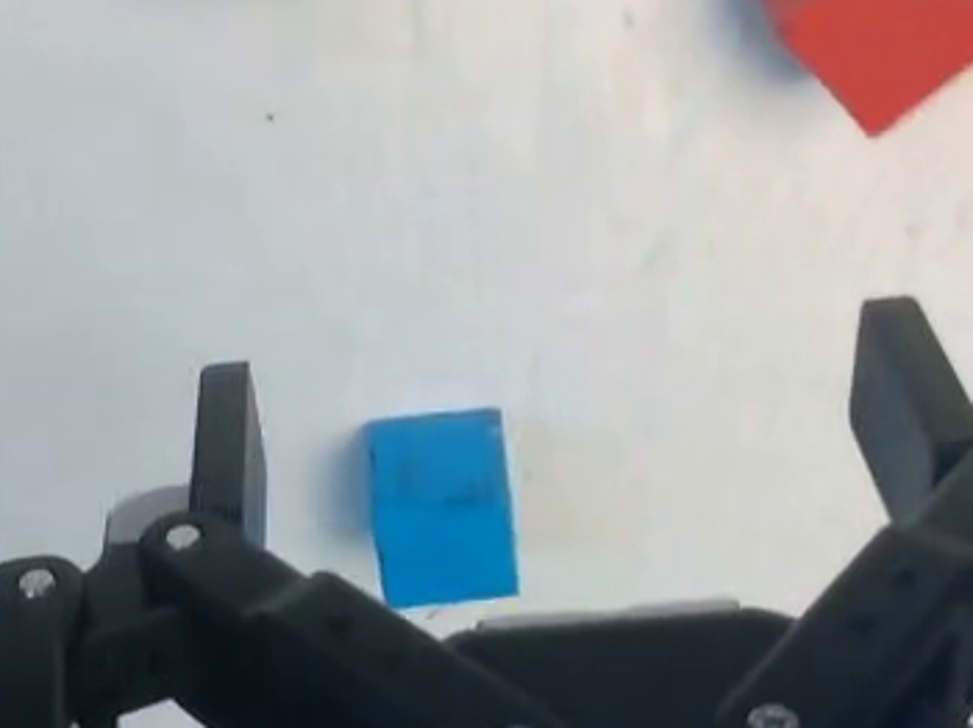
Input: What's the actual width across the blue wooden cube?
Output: Side to side, the width of the blue wooden cube is about 48 millimetres.
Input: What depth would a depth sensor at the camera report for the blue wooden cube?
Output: The photo places the blue wooden cube at a depth of 588 millimetres.
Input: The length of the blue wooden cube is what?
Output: The longest side of the blue wooden cube is approximately 68 millimetres.
